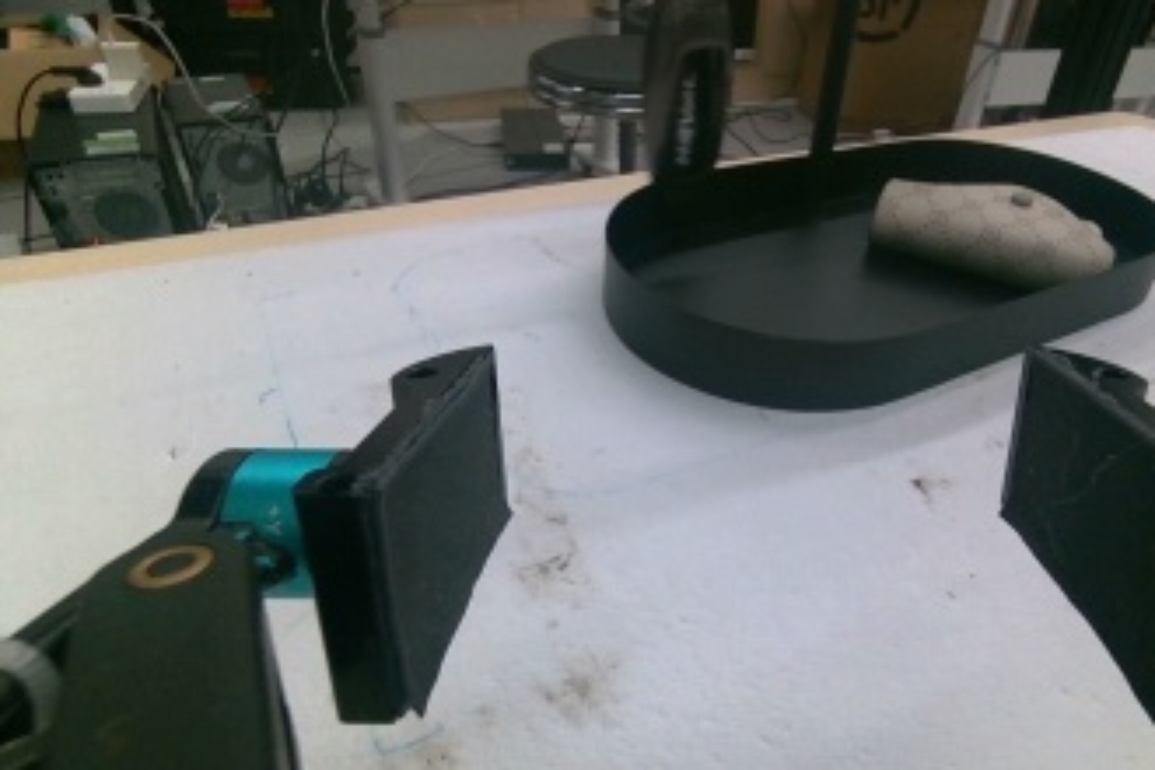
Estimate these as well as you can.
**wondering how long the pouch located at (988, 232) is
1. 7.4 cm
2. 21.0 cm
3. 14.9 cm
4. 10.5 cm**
4

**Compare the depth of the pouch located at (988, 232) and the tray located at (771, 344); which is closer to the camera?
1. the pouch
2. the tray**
2

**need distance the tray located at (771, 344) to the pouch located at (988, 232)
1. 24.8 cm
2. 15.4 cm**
2

